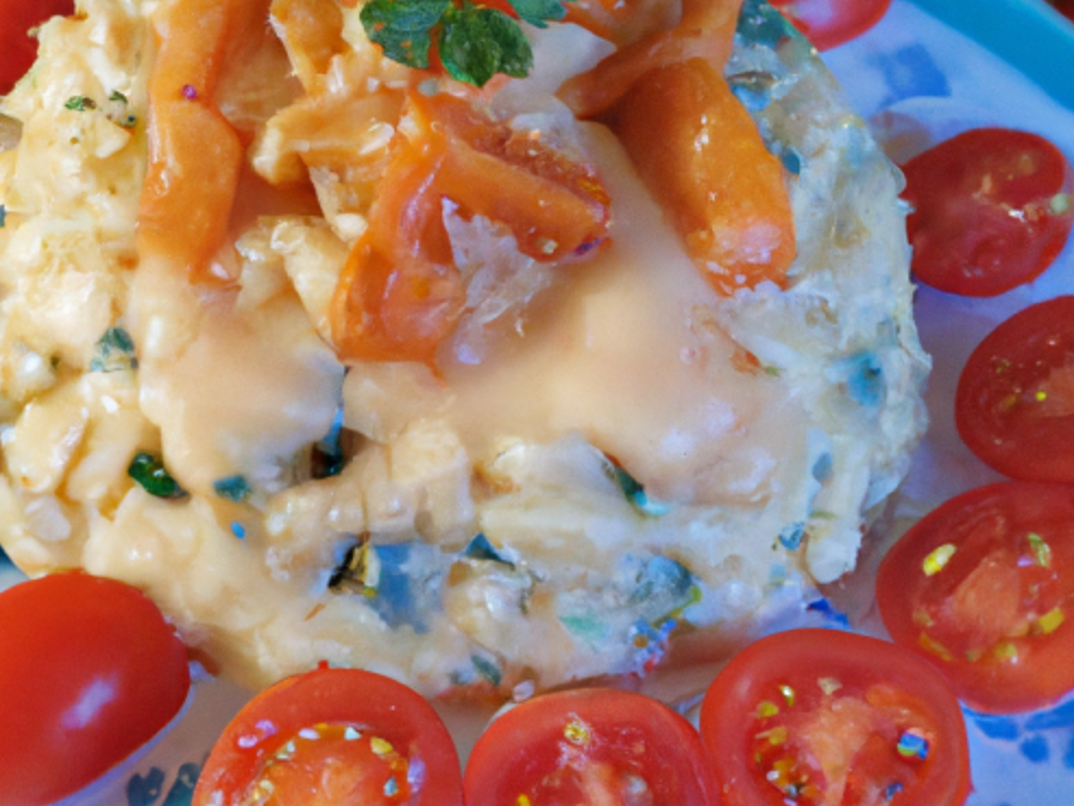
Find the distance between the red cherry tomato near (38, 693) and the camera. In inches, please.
5.5

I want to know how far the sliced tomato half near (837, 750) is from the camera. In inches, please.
5.4

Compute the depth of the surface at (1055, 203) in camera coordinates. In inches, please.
7.1

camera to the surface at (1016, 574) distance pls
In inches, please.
6.0

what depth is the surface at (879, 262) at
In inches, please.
6.3

